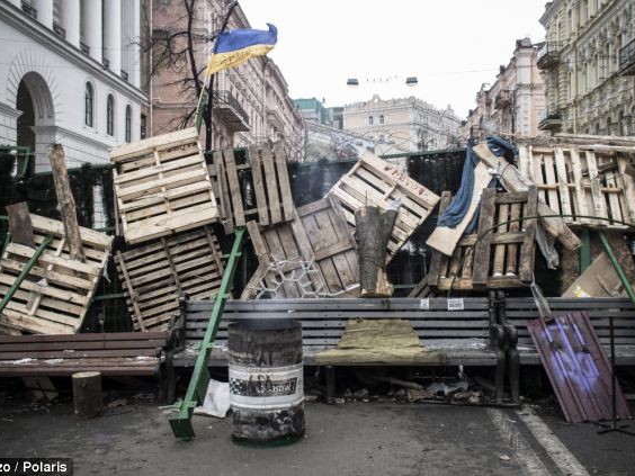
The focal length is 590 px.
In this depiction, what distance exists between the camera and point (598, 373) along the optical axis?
571 cm

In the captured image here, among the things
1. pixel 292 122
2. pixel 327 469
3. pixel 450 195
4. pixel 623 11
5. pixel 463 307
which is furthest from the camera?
pixel 292 122

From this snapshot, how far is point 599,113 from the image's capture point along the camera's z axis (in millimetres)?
32749

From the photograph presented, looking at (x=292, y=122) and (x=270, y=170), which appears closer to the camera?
(x=270, y=170)

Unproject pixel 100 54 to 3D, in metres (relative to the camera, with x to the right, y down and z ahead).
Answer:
(-9.44, -7.99, 25.53)

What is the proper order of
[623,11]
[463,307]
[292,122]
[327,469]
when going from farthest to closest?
[292,122]
[623,11]
[463,307]
[327,469]

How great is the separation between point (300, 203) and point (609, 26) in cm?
2976

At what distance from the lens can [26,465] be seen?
15.0 ft

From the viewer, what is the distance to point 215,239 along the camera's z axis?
8.22 m

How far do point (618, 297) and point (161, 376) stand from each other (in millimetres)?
5108

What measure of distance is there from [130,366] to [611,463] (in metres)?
4.69

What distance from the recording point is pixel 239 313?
23.0 ft

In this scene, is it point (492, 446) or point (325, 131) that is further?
point (325, 131)

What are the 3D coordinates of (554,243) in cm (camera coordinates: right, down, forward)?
(305, 7, 755)

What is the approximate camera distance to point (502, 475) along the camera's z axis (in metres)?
4.17

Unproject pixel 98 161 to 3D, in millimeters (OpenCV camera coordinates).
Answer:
(-9501, -3322, 25435)

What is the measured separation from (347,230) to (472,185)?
1751 millimetres

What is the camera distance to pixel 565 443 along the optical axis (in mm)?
4789

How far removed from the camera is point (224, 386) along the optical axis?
6.03 meters

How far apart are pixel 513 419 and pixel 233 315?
330 cm

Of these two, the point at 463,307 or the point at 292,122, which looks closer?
the point at 463,307

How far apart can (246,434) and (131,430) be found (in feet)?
4.23

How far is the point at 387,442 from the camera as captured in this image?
4915 mm
